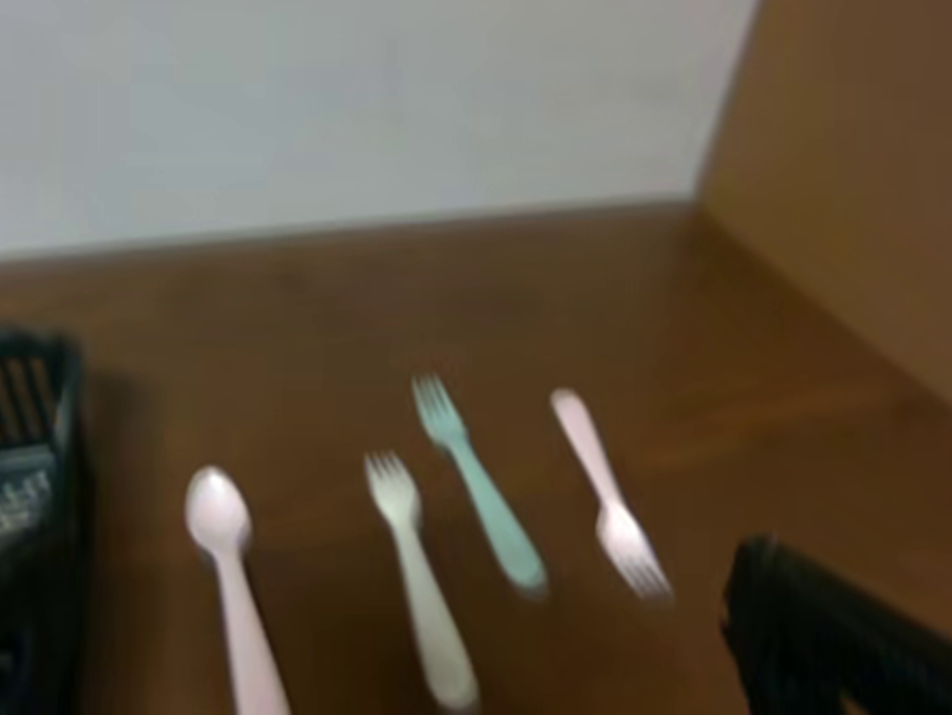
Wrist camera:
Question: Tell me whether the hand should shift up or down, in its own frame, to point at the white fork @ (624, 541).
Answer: Shift down.

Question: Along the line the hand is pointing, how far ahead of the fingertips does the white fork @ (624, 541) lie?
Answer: 24.3 cm ahead.

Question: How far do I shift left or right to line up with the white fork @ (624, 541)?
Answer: Approximately 13.0 cm right.

